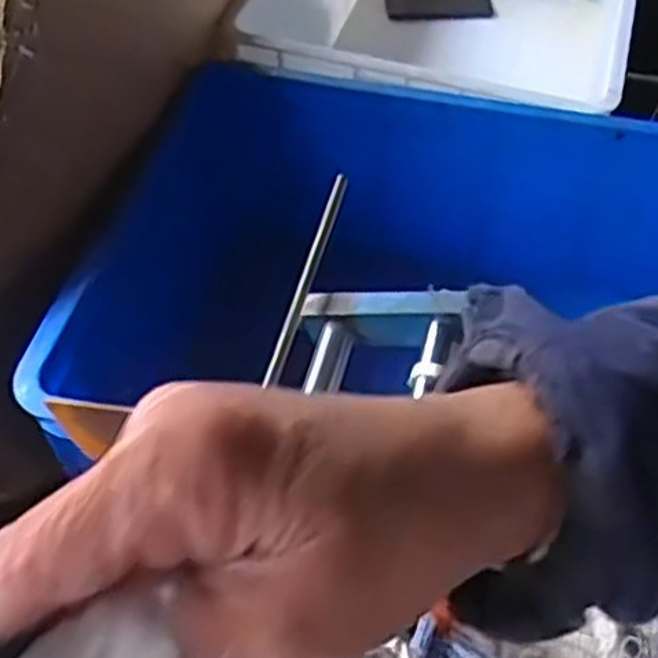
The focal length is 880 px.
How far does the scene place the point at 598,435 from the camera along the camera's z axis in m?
0.201

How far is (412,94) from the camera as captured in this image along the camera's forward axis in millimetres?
833

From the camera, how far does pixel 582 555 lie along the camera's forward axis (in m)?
0.212

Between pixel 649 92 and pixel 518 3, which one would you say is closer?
pixel 518 3

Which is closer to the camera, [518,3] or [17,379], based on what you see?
[17,379]

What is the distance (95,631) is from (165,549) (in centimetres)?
2.0

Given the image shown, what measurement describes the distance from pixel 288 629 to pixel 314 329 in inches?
10.43

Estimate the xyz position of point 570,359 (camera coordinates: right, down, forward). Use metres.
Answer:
(0.058, 0.008, 0.208)

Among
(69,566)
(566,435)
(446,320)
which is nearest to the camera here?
(69,566)

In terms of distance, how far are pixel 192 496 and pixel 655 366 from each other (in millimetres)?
125

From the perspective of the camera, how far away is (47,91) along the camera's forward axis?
0.703 meters

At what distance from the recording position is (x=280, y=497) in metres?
0.174

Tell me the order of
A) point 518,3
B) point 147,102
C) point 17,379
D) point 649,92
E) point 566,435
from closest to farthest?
point 566,435
point 17,379
point 147,102
point 518,3
point 649,92

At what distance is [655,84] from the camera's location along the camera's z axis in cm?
154.2

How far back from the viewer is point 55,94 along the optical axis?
714 mm

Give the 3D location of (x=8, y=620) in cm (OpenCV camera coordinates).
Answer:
(-5.8, 5.3, 17.1)

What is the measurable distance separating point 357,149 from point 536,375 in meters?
0.720

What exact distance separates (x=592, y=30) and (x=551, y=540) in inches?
51.15

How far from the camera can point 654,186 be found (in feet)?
2.772

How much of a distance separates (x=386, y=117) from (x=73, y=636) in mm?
749

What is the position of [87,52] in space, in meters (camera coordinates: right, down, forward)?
(-0.201, -0.230, 0.735)

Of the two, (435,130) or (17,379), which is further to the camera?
(435,130)

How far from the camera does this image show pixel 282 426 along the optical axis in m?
0.181
